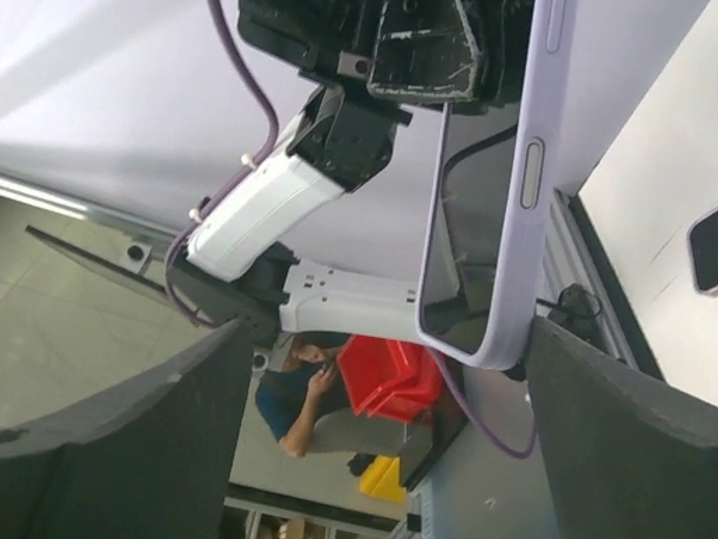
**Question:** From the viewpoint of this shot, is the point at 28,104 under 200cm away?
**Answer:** Yep

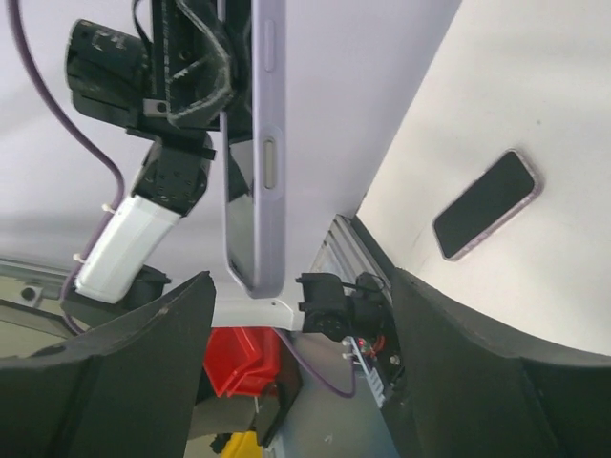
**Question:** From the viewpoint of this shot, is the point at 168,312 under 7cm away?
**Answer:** Nope

